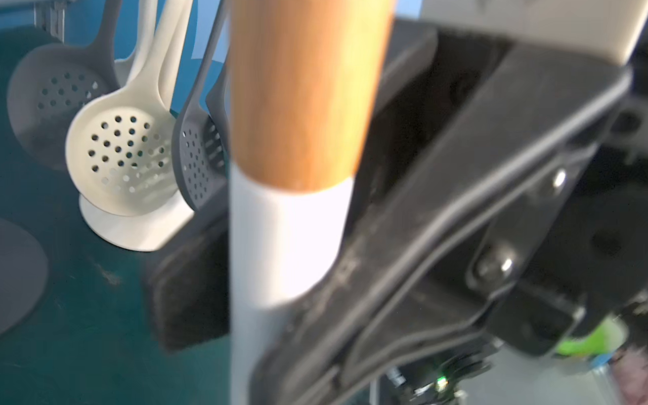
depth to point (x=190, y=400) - 31.1 cm.
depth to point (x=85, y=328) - 29.8 cm.
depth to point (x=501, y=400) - 56.4 cm.
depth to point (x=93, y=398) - 26.8 cm.
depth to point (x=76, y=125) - 26.1 cm.
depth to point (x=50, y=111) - 27.7 cm.
